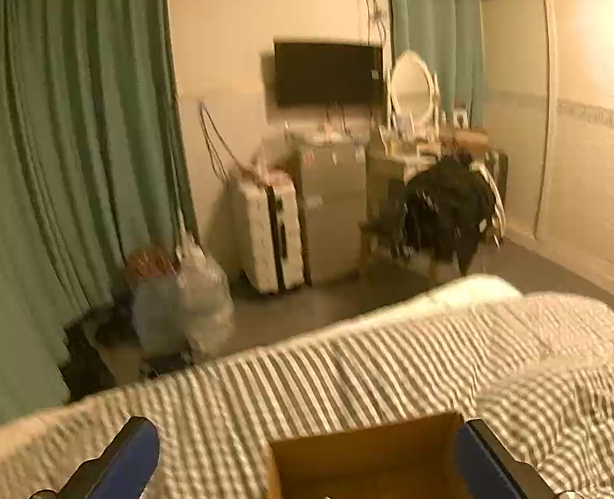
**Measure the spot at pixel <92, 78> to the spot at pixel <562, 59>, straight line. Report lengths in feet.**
9.6

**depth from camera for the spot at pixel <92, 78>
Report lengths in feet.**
5.8

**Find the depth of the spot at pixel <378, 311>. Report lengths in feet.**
6.3

